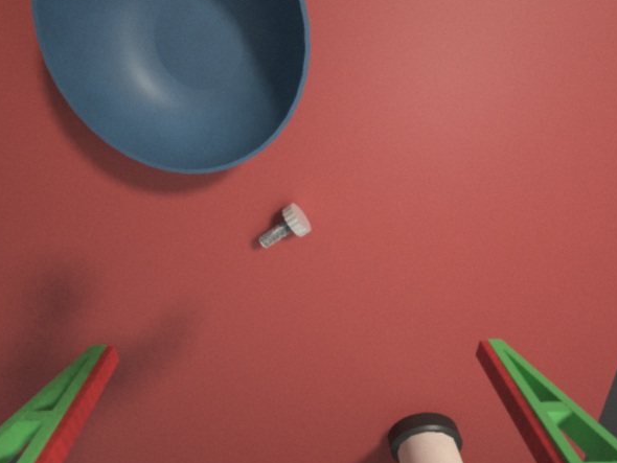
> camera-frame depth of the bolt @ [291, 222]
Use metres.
Approximately 0.295 metres.
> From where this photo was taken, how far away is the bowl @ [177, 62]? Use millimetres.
258 millimetres from the camera.
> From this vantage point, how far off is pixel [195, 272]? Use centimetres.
Somewhere near 35.0 centimetres.
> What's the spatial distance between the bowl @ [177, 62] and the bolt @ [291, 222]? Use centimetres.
About 14.5 centimetres.
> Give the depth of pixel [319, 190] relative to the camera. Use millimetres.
312 millimetres or so.
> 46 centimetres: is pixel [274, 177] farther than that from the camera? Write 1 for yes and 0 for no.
0
